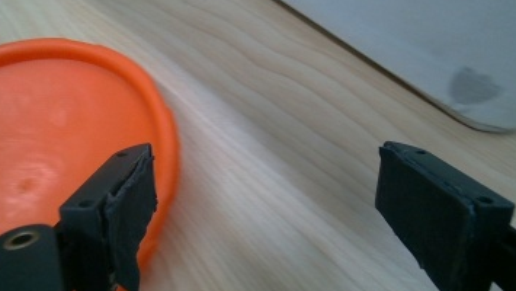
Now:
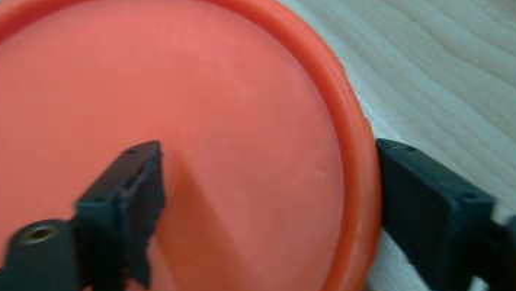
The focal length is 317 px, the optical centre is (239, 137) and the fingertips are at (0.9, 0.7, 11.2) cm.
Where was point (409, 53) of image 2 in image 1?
[227, 68]
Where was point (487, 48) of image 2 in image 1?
[281, 58]
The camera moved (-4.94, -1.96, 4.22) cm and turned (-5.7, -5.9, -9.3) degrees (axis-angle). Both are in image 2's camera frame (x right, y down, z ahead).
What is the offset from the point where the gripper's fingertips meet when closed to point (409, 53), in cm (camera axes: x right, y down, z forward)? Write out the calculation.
In image 1: (227, 68)
Lens distortion: small
Without the rotation = (227, 68) rotated by (5.7, 5.9, 9.3) degrees = (274, 36)
Shift in x = 274 - 409 = -135 px
Pixels from centre = 274 - 239 = 35 px
Depth = (focal length · move right - pixels from centre · move ahead) / shift = (317 · (-4.94) - 35 · 4.22) / (-135) = (-1565.98 - 147.7) / (-135) = -1713.68 / (-135) = 12.7 cm
Right of the camera = (x - centre x) · depth / focal length = (409 - 239) · 12.7 / 317 = 6.8 cm
Down from the camera = (y - centre y) · depth / focal length = (53 - 137) · 12.7 / 317 = -3.4 cm
Offset = (right, down, depth) - fingertips = (6.8, -3.4, 12.7) - (0.9, 0.7, 11.2) = (5.9, -4.1, 1.5) cm
Between the fingers? no
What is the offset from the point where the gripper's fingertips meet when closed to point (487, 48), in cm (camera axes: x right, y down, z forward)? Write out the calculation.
In image 1: (281, 58)
Lens distortion: small
Without the rotation = (281, 58) rotated by (5.7, 5.9, 9.3) degrees = (332, 33)
Shift in x = 332 - 487 = -155 px
Pixels from centre = 332 - 239 = 93 px
Depth = (focal length · move right - pixels from centre · move ahead) / shift = (317 · (-4.94) - 93 · 4.22) / (-155) = (-1565.98 - 392.46) / (-155) = -1958.44 / (-155) = 12.6 cm
Right of the camera ≈ 10.0 cm
Down from the camera ≈ -3.6 cm
Offset = (right, down, depth) - fingertips = (10.0, -3.6, 12.6) - (0.9, 0.7, 11.2) = (9.1, -4.3, 1.4) cm
Between the fingers? no
